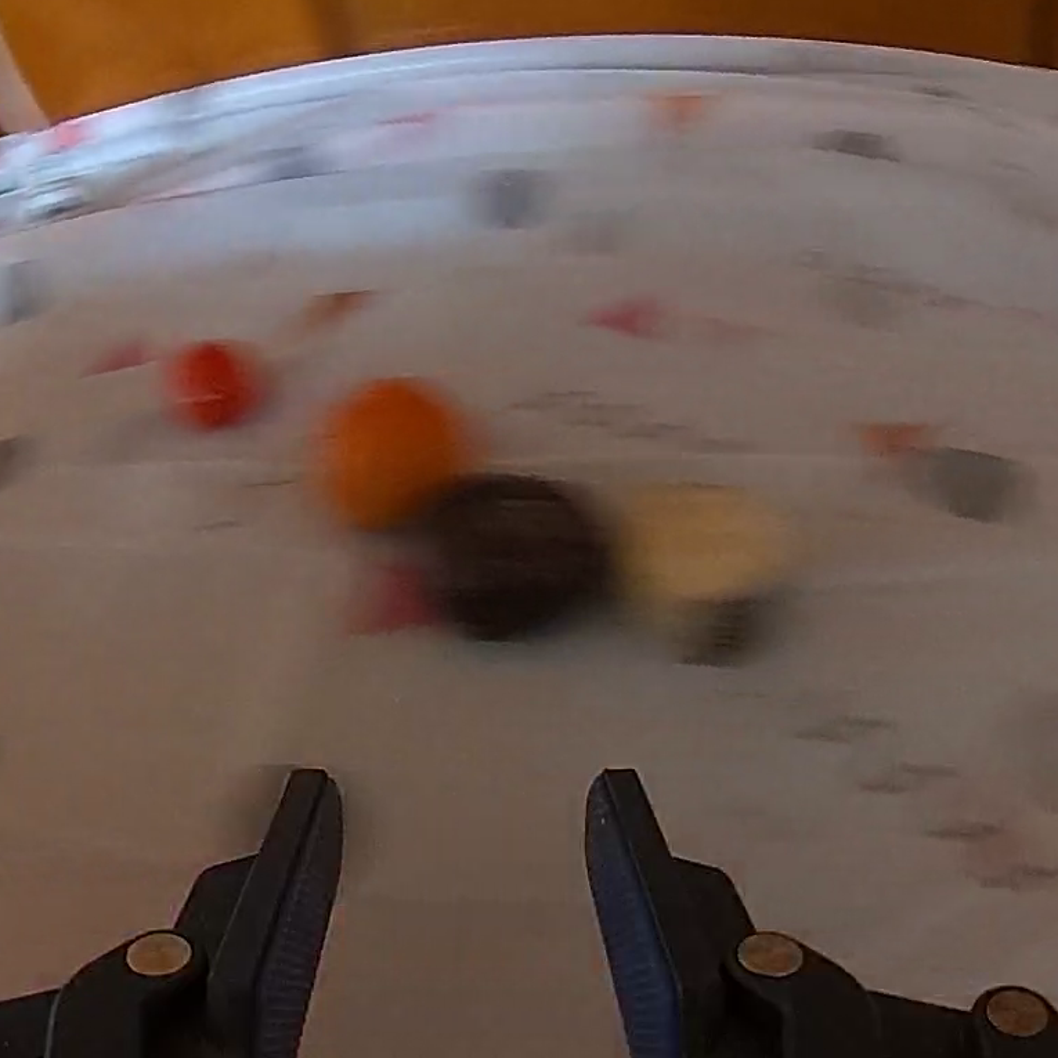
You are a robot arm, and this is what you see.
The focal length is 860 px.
Input: If the orange located at (392, 446) slid into the red tomato located at (215, 383), which way would the red tomato located at (215, 383) get knocked from the camera's view, right or left?
Output: left
Input: In the camera's view, which way would the red tomato located at (215, 383) need to slide to line up with the orange located at (392, 446): left or right?
Output: right
